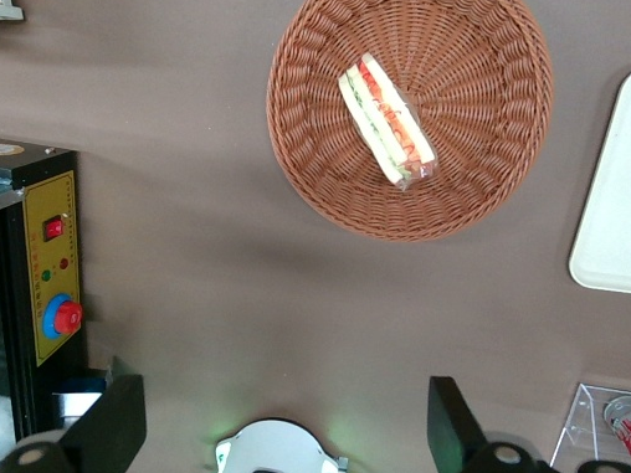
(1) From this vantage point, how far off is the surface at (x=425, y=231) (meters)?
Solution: approx. 0.541 m
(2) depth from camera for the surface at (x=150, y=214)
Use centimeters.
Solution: approx. 63.2 cm
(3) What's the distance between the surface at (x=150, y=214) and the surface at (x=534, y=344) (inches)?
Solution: approx. 21.0 in
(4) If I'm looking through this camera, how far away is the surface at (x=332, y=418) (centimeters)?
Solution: approx. 71.0 cm
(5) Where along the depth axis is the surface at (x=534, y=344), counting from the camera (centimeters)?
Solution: approx. 63.0 cm
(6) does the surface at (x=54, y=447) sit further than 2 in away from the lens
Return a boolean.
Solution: true
